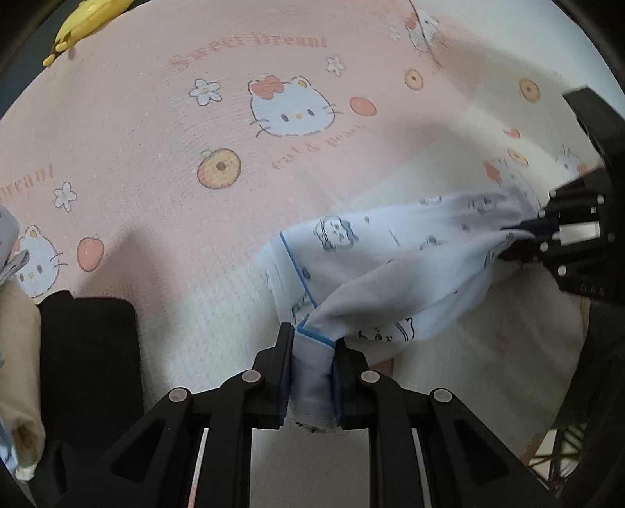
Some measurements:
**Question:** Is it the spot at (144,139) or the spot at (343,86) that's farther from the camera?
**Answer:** The spot at (343,86).

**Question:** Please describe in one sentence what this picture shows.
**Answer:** Two black robotic grippers hold a white printed cloth item with blue trim above a pale pink and white surface decorated with cartoon cat faces, flowers and fruit.

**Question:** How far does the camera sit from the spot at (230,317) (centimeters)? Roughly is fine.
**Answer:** 22 cm.

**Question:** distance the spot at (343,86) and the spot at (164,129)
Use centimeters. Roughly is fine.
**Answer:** 36 cm.

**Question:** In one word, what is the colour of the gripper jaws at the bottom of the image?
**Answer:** Black

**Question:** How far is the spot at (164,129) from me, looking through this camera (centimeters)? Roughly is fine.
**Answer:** 28 cm.

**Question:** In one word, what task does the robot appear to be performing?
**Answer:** Folding

